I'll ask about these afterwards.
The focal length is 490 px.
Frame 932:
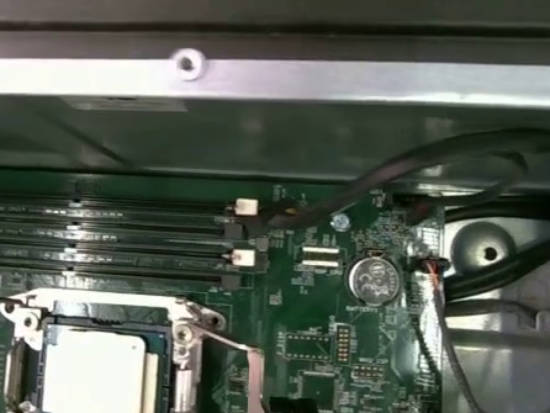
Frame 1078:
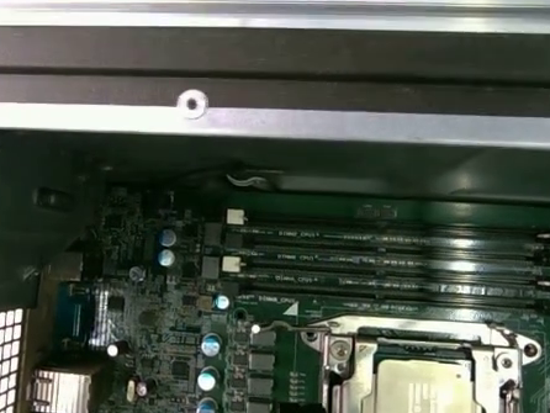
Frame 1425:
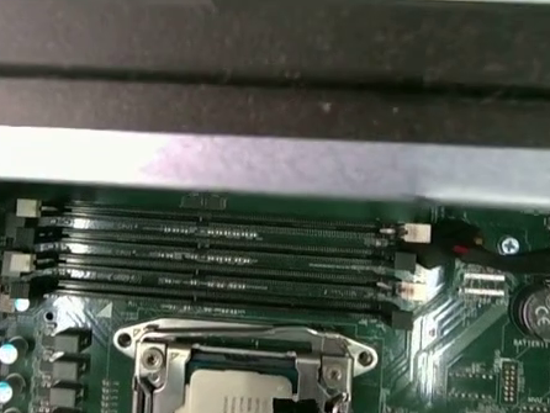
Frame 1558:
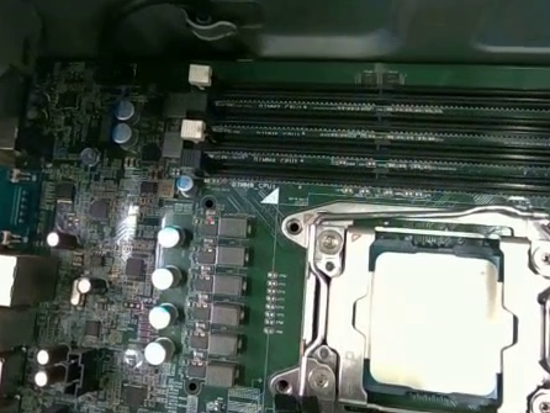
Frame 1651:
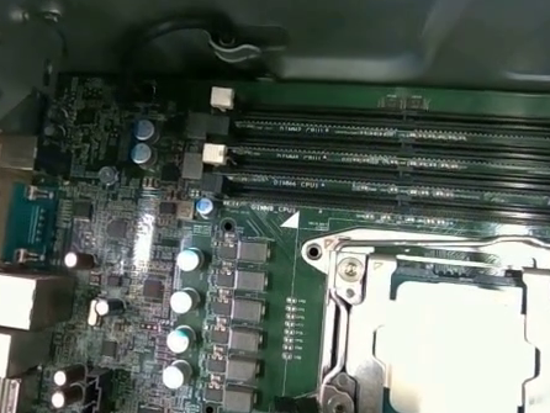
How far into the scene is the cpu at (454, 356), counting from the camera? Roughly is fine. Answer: 167 millimeters
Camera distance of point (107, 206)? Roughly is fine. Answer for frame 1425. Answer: 185 millimeters
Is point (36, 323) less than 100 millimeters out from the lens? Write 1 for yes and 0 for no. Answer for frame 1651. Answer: 0
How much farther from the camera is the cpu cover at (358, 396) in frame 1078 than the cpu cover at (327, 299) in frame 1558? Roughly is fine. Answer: 40 millimeters
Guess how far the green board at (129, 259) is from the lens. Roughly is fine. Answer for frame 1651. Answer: 175 millimeters
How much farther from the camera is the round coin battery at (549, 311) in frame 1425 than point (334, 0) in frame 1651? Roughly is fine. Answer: 64 millimeters
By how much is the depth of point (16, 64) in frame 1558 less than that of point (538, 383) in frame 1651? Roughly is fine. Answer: 23 millimeters
